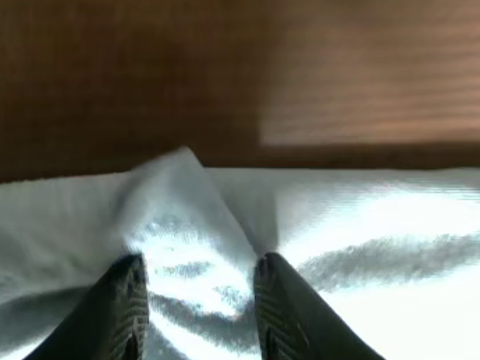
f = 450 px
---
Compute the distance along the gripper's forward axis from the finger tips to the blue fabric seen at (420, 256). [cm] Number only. 0.9
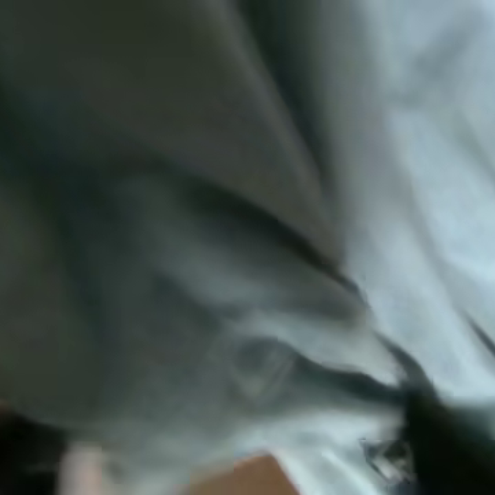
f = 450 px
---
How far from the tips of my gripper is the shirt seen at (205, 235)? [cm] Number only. 3.9
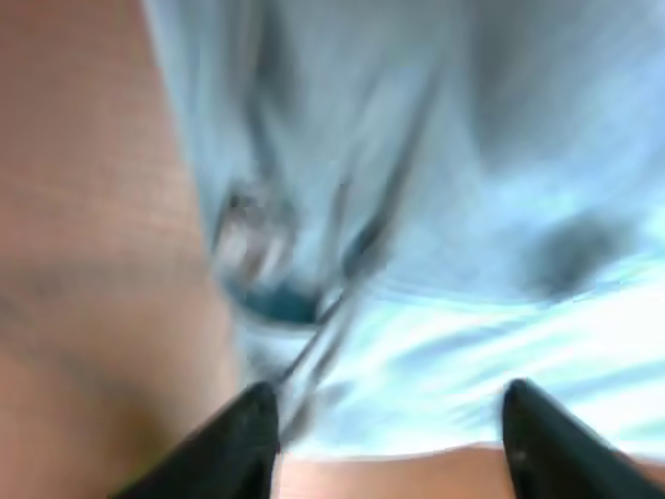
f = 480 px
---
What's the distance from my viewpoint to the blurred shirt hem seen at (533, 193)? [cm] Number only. 15.8
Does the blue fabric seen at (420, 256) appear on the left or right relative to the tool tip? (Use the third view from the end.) right
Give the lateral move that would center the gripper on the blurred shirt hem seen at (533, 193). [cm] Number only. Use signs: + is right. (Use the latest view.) 4.8
